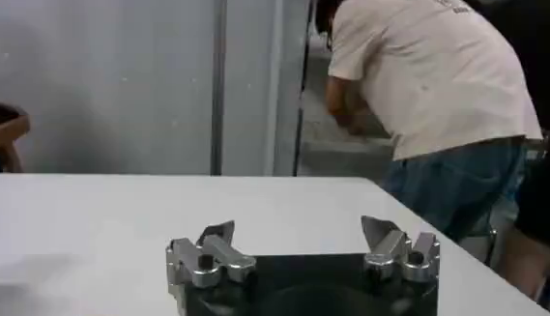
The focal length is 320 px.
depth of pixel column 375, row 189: 2 ft
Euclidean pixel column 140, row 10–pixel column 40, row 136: 3 ft
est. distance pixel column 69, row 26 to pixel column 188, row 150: 3 ft
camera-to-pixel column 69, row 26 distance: 5 ft
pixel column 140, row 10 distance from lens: 5 ft
